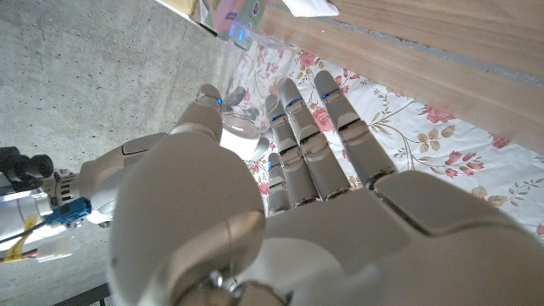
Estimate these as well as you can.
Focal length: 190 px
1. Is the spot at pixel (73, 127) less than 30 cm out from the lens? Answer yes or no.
no
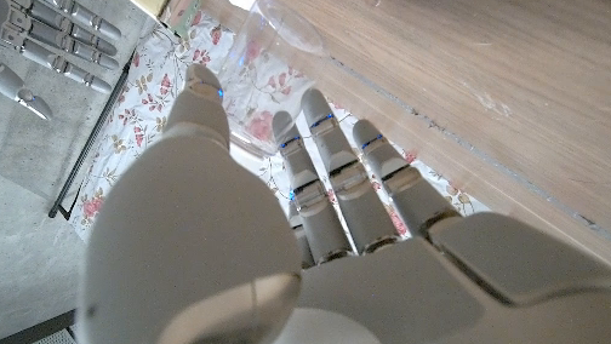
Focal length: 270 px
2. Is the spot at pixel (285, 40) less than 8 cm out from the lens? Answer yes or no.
no
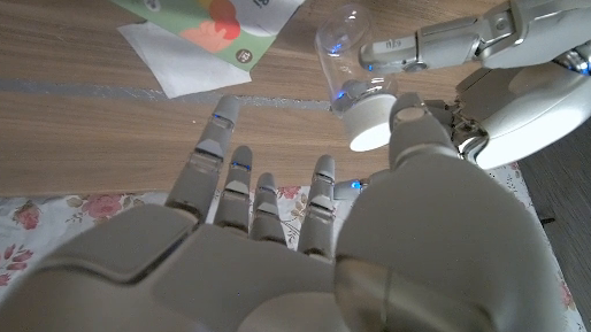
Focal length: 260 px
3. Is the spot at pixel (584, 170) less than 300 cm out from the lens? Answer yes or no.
yes
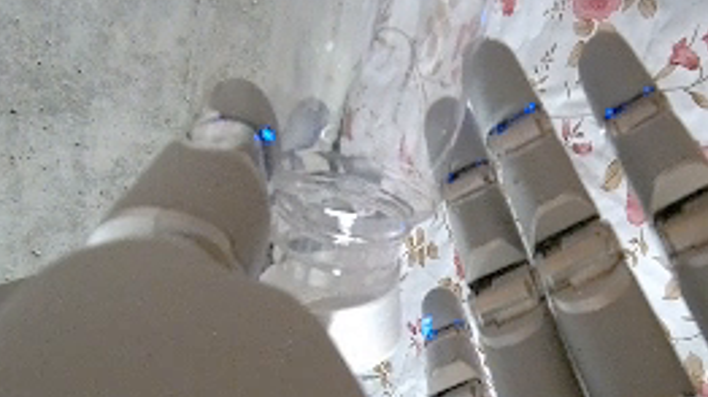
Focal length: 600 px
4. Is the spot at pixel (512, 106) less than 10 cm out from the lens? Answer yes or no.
no
